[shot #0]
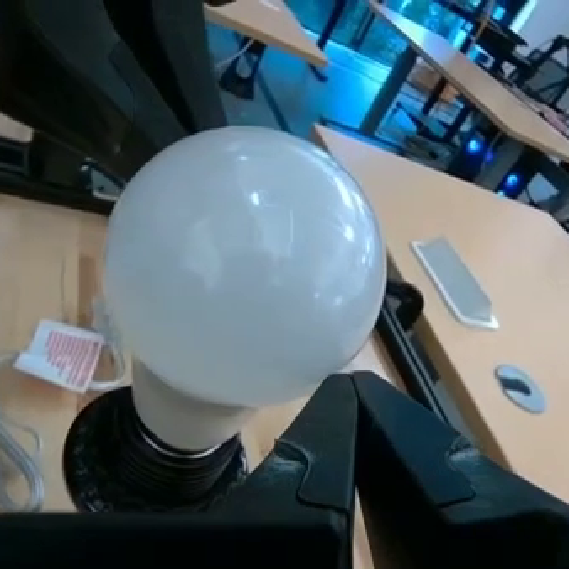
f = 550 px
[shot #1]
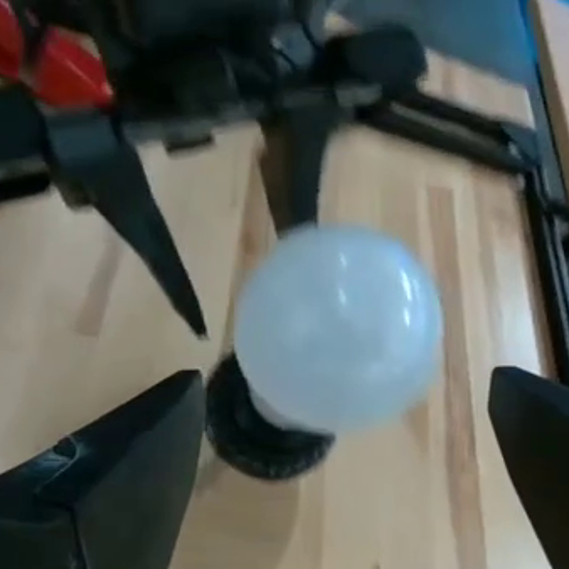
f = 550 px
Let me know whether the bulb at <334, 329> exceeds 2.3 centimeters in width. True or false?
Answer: True
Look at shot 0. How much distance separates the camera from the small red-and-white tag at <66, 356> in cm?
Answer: 40.9 centimeters
